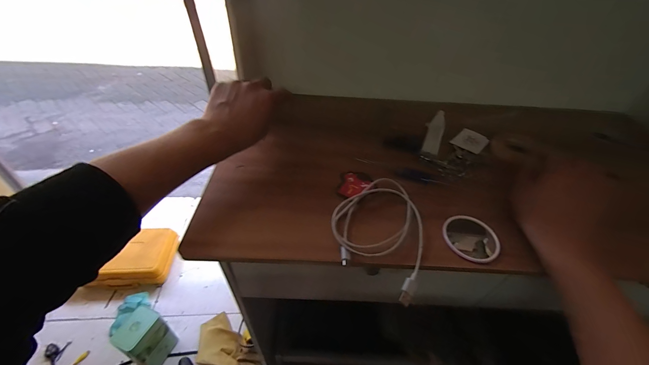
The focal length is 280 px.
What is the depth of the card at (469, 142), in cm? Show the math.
Edge pixels: (449, 142), (488, 140)
Physical span ≈ 6.8 cm
Span in pixels = √((488 − 449)² + (142 − 140)²) = 39 px
Depth = focal length × physical span / span in pixels = 280 × 6.8 / 39 = 48.8 cm
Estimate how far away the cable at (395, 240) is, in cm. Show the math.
Edge pixels: (333, 211), (416, 288)
Physical span ≈ 13.9 cm
Span in pixels = √((416 − 333)² + (288 − 211)²) = 113 px
Depth = focal length × physical span / span in pixels = 280 × 13.9 / 113 = 34.4 cm
